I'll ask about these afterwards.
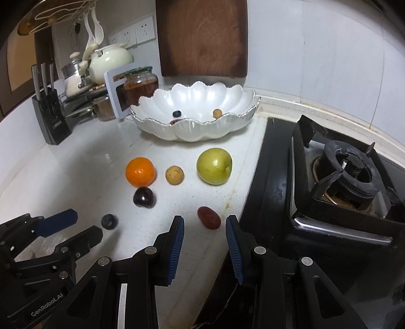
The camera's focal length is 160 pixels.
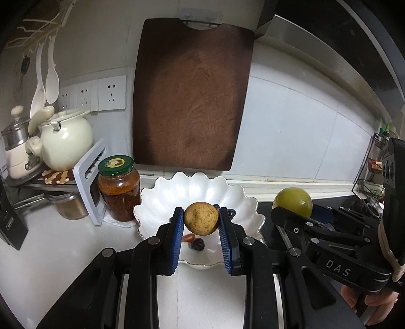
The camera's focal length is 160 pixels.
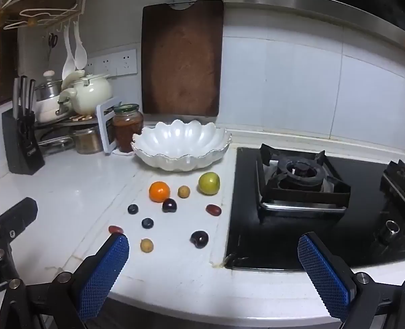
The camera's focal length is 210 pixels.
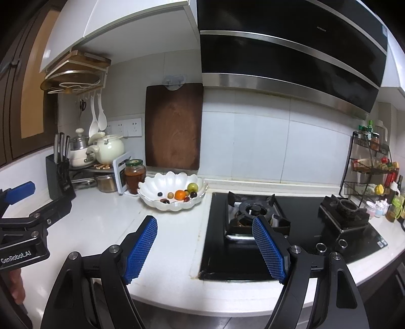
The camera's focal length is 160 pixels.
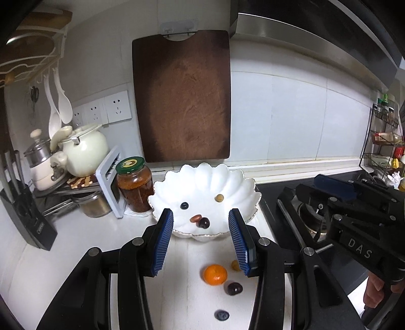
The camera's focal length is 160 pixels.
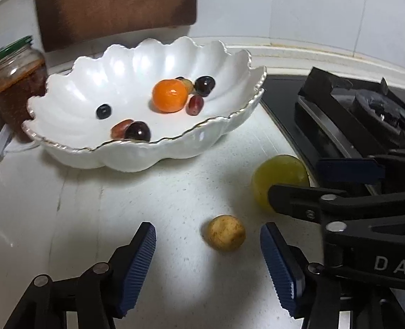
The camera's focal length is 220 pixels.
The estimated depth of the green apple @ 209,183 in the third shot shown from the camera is 43.0 centimeters.
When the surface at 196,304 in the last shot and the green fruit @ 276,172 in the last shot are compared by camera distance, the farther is the green fruit @ 276,172 in the last shot.
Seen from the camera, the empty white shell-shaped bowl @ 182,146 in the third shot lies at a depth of 67.1 centimeters.
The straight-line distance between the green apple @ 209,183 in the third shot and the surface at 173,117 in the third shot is 38.0 centimeters.
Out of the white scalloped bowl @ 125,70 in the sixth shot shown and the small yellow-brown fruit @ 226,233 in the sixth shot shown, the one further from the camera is the white scalloped bowl.
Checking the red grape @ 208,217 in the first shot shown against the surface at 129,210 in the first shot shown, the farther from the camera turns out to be the surface at 129,210 in the first shot shown.
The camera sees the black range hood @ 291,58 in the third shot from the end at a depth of 39.9 centimeters.
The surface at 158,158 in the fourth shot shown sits 72.2 centimeters from the camera.
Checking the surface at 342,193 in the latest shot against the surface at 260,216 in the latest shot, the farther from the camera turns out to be the surface at 260,216 in the latest shot.
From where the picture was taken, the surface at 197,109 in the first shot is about 42.3 centimeters away.
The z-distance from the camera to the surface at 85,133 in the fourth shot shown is 67.8 centimeters.
